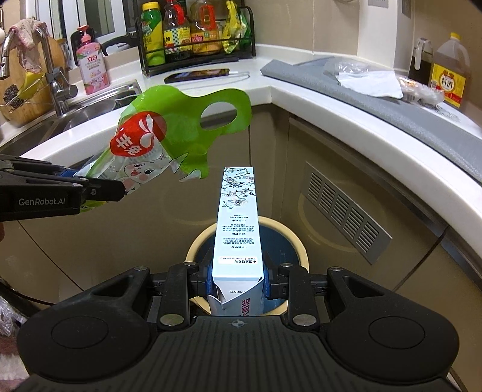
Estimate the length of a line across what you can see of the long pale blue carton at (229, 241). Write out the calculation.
Actual size ≈ 2.5 cm
Edge pixels: (214, 241), (259, 242)
Size in the image = √((259 − 214)² + (242 − 241)²) = 45 px
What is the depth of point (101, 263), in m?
0.475
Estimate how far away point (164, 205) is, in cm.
47.4
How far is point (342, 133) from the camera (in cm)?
29.5
